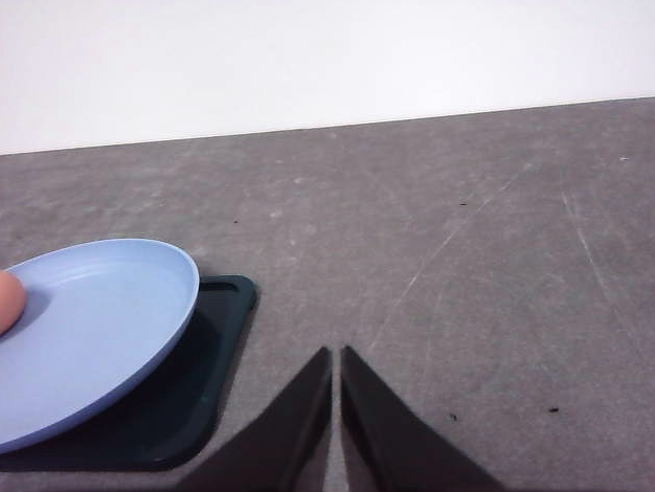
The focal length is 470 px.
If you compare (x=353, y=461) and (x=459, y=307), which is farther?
(x=459, y=307)

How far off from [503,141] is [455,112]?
0.126 metres

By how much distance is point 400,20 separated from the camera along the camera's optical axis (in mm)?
625

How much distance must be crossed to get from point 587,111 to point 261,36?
458 mm

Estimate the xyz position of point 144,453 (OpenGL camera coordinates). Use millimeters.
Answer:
(-94, -107, -246)

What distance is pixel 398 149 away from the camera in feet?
1.958

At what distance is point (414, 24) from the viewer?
628 mm

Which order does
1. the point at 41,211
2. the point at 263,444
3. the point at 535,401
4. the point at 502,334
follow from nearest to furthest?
1. the point at 263,444
2. the point at 535,401
3. the point at 502,334
4. the point at 41,211

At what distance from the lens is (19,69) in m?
0.675

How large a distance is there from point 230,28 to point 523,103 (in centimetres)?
42.0

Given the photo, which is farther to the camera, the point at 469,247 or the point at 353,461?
the point at 469,247

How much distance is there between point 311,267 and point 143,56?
1.499ft

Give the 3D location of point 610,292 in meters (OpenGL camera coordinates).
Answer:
(0.194, -0.032, -0.323)

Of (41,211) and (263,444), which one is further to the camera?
(41,211)

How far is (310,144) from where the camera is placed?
2.117ft

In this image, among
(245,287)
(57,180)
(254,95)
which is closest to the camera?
(245,287)

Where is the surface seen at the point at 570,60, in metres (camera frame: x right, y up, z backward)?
(0.332, 0.253, -0.644)

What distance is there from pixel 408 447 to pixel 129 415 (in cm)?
24.1

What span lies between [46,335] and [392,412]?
0.325 m

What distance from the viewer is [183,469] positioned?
0.244 meters

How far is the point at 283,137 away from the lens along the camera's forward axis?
684 mm

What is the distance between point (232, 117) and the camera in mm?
701

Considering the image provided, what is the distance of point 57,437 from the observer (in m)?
0.263
